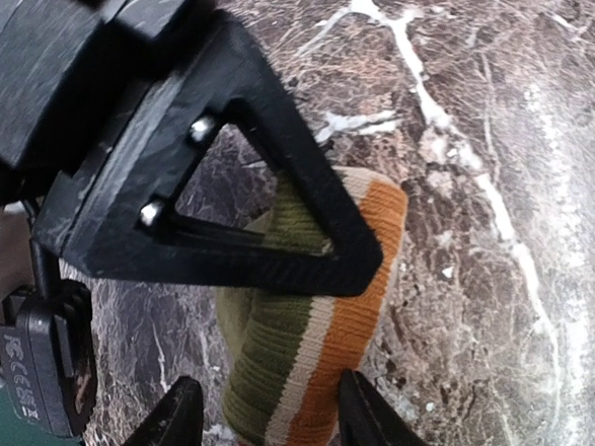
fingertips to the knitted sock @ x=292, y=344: 16 mm
